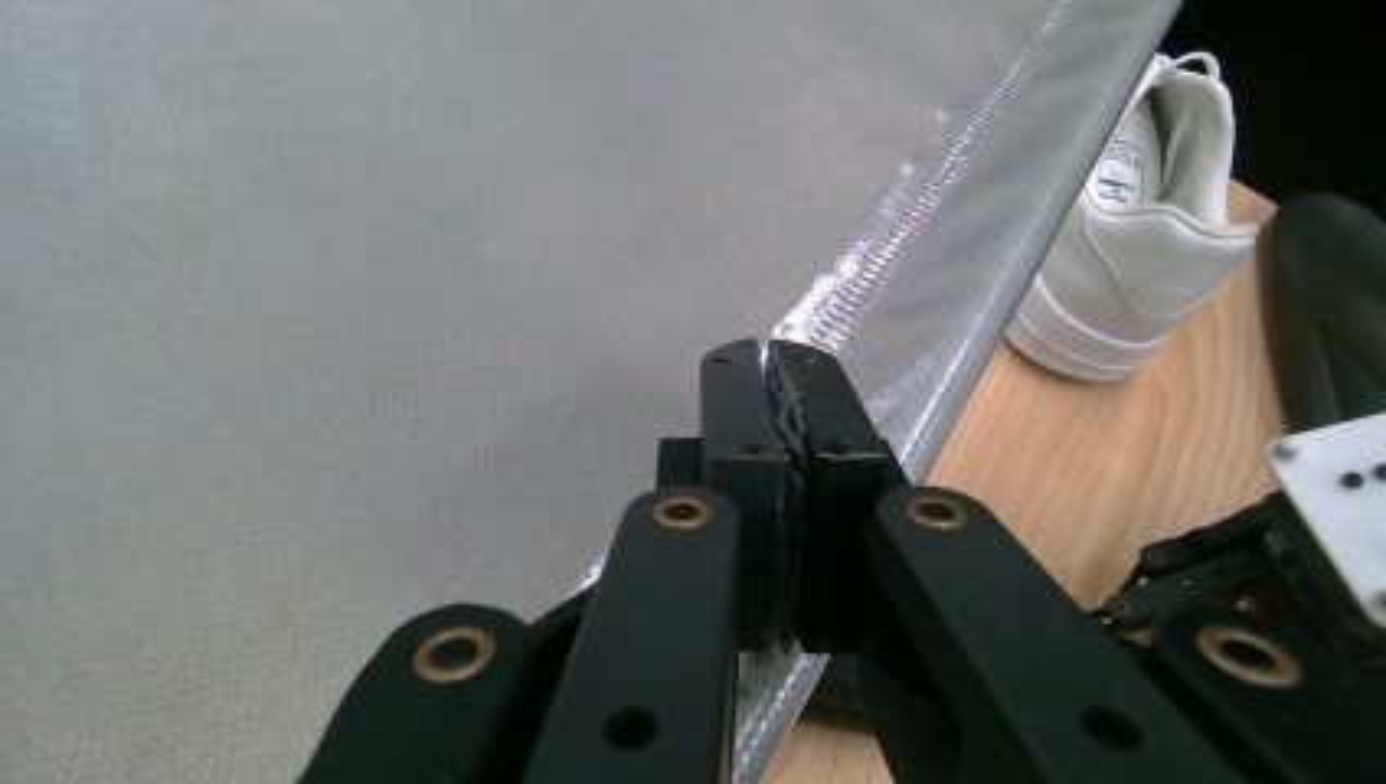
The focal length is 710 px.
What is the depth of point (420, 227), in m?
0.124
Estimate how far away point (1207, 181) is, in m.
0.338
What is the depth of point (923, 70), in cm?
16.8
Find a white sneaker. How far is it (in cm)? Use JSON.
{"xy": [1149, 249], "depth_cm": 30.1}
